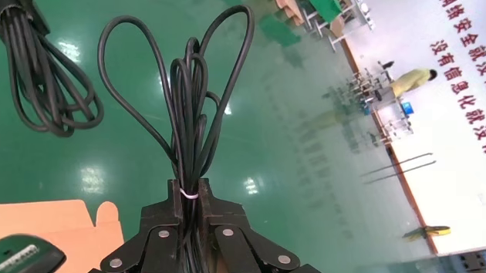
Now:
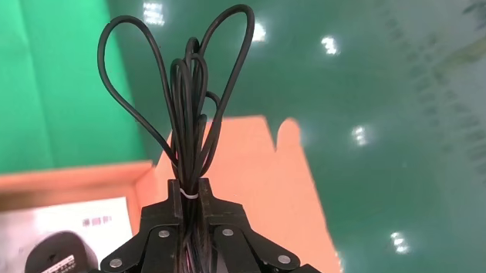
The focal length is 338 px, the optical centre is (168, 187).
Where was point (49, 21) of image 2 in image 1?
out of view
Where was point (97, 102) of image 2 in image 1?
out of view
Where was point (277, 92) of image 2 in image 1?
[116, 171]
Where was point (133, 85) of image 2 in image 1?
out of view
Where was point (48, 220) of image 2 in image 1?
out of view
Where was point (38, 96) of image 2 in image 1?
out of view
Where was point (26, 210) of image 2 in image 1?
out of view
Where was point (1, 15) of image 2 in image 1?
out of view
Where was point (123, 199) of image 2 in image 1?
out of view
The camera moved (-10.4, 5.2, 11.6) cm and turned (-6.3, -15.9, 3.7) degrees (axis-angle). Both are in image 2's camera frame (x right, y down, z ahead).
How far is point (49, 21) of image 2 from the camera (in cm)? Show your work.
Match in image 1: out of view, so can't triangulate
Depth by eye ≈ 41.5 cm
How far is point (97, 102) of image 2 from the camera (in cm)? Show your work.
Match in image 1: out of view, so can't triangulate
Depth by eye ≈ 41.6 cm
